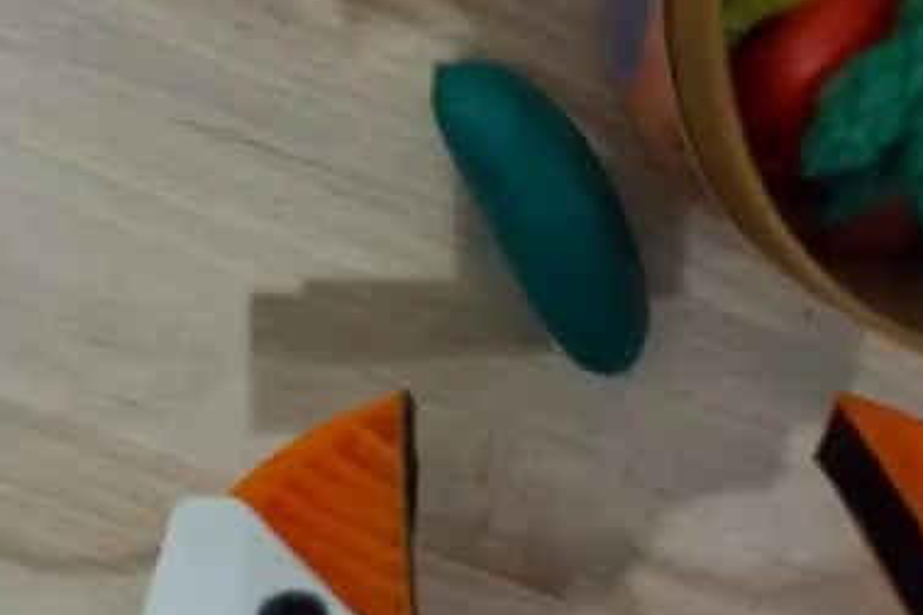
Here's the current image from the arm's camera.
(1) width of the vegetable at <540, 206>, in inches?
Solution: 1.3in.
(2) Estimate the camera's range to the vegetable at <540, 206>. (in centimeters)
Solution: 21.5cm.
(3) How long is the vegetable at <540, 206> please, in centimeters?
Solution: 8.8cm.
